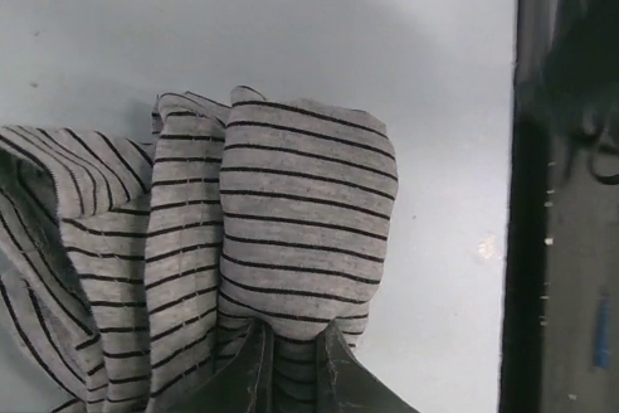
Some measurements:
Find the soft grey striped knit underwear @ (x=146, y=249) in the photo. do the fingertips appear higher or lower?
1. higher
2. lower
2. lower

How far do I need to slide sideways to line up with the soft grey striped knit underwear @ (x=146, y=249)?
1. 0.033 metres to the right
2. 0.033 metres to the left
2. 0.033 metres to the left

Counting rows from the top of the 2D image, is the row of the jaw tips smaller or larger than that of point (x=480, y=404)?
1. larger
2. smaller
2. smaller

